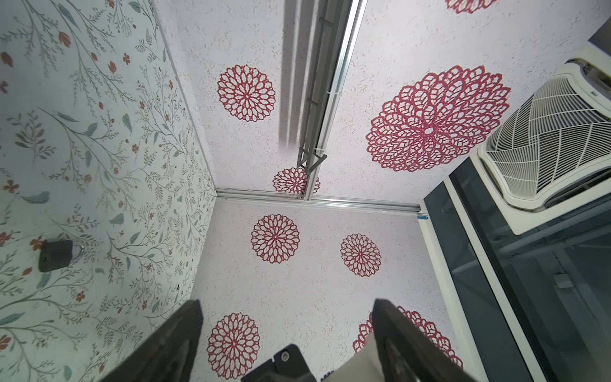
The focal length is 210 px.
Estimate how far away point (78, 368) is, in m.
0.32
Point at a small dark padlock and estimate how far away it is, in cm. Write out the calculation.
Pixel: (56, 251)
Edges: (54, 241), (56, 269)
Span in pixels = √((56 − 54)² + (269 − 241)²) = 28 px
Physical span ≈ 3.3 cm
Depth = focal length × physical span / span in pixels = 210 × 3.3 / 28 = 24.8 cm
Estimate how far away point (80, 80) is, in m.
0.29
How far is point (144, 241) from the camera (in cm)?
45.5
